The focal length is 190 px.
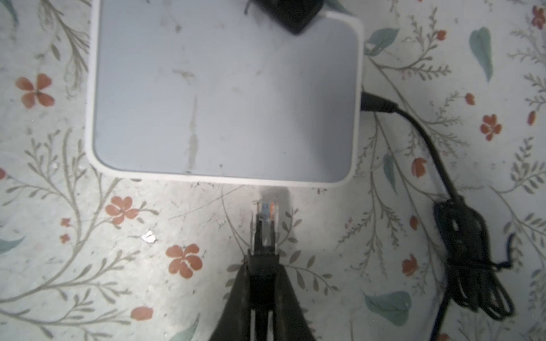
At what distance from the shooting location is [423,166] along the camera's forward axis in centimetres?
11.6

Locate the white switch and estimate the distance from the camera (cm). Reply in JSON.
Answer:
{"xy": [225, 97], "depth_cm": 7.9}

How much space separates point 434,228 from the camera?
119mm

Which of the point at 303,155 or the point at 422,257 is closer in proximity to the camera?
the point at 303,155

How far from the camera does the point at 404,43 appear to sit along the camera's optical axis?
0.112 m

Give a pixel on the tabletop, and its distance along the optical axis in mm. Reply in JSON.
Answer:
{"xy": [88, 236], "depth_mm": 86}

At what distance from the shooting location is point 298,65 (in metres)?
0.084

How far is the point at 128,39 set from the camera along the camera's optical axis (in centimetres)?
7.2

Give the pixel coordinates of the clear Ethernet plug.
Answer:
(265,217)

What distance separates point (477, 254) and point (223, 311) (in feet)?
0.453

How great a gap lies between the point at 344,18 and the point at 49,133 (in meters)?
0.138

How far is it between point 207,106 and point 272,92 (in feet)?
0.090

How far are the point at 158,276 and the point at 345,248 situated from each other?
0.097m

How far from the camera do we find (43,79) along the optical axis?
8.1cm

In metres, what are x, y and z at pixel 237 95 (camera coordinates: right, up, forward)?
(-0.011, 0.028, 0.080)

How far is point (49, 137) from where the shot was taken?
0.082m

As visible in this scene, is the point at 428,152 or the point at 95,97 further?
the point at 428,152

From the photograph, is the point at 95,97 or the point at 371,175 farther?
the point at 371,175

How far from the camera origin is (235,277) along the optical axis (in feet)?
0.320

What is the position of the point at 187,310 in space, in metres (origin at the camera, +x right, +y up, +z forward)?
(-0.037, -0.066, 0.094)
